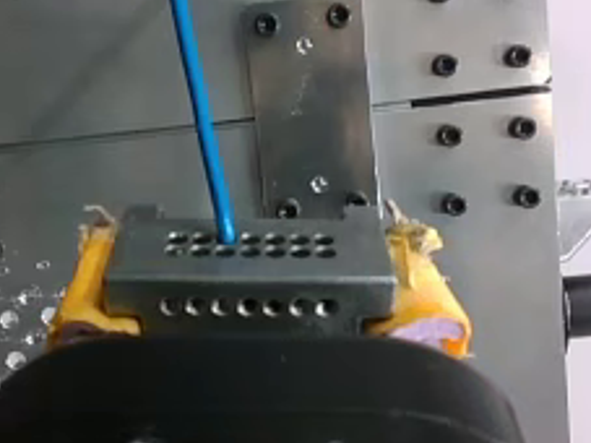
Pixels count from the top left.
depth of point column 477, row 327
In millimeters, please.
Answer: 358 mm
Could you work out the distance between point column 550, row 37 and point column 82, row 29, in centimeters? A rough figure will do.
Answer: 21 cm
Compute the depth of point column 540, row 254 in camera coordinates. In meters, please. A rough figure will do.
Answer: 0.35 m
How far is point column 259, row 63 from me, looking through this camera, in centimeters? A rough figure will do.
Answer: 34 cm
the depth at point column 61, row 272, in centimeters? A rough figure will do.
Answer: 36 cm
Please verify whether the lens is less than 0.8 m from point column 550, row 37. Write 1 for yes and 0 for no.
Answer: 1
